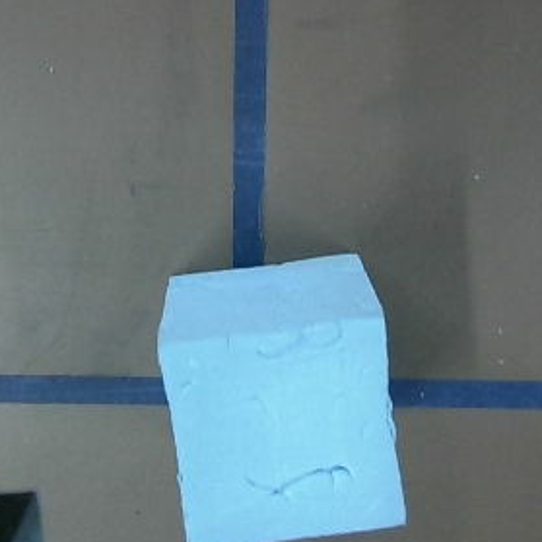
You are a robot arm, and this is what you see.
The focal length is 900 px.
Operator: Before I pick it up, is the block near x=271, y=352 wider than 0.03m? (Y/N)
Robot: Y.
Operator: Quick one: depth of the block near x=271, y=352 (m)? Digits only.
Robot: 0.231
